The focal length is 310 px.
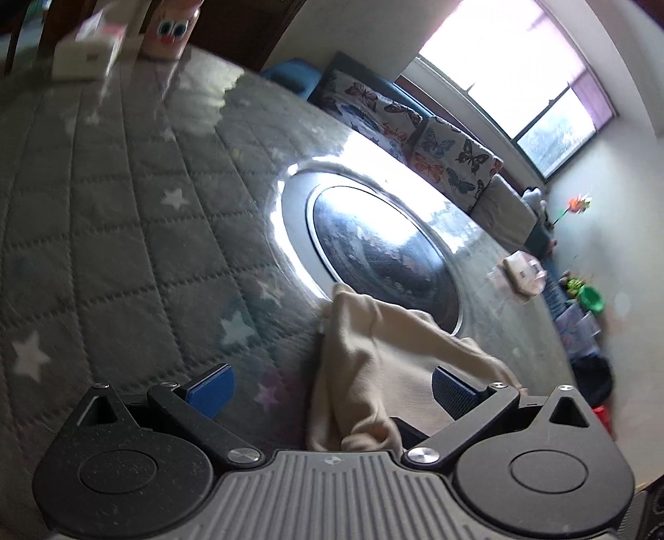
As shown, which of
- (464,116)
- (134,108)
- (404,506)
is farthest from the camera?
(464,116)

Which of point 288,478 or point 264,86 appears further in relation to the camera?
point 264,86

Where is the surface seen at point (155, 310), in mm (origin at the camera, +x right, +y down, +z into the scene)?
(-103, 11, 157)

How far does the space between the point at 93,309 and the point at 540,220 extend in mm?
2768

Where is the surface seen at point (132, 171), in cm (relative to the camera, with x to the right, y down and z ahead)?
(-16.4, -9.8, 19.7)

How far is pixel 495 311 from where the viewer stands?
17.44 inches

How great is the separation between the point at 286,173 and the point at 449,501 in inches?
13.07

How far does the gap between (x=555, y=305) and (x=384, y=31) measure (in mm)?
2262

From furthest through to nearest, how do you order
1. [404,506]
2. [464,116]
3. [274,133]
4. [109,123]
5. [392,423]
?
[464,116] > [274,133] > [109,123] > [392,423] > [404,506]

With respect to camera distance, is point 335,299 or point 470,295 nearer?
point 335,299

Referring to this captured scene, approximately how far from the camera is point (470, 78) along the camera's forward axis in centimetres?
202.3

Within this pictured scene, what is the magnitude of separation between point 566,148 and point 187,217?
11.975ft

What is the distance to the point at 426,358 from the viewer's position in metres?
0.234

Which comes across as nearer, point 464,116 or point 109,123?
point 109,123

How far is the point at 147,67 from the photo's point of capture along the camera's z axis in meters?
0.298

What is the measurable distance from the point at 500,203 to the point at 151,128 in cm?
218.5

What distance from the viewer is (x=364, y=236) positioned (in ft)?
1.115

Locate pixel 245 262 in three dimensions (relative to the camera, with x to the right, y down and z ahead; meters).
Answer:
(-0.064, -0.022, 0.217)

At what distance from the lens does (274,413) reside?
16.5cm

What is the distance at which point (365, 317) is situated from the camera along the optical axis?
0.217m

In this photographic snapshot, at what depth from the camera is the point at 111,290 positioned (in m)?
0.144

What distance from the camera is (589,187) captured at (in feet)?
6.805

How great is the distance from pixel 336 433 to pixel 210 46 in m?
2.351
